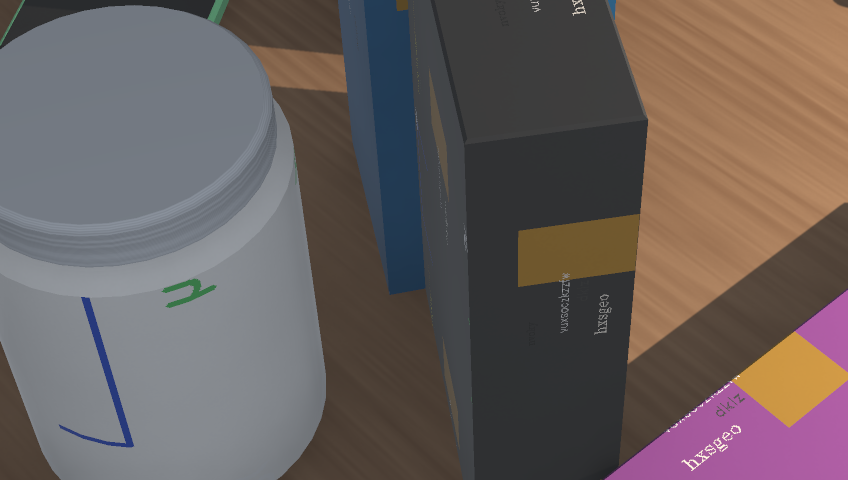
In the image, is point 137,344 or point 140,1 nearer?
point 137,344

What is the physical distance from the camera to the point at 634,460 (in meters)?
0.443

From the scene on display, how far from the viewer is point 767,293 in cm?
52.4

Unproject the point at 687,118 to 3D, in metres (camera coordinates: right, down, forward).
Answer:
(0.090, -0.042, 0.576)

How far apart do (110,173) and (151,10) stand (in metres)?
0.058

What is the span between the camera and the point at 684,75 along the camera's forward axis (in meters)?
0.590

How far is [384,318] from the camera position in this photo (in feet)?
1.718

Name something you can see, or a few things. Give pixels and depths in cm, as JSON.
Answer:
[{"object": "jar", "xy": [154, 251], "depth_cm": 39.3}]

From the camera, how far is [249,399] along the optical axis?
445 mm

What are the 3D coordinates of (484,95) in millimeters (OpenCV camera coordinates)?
(13, -30, 354)

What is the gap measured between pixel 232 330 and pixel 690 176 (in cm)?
19.8

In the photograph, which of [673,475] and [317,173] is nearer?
[673,475]

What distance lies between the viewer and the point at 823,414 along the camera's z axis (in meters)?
0.450

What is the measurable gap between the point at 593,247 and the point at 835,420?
0.112 metres

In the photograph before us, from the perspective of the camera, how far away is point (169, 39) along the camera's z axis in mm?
426

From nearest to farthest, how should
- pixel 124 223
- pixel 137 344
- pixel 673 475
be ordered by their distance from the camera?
pixel 124 223 < pixel 137 344 < pixel 673 475

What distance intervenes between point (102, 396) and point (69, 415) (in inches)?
0.71

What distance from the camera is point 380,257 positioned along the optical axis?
539 mm
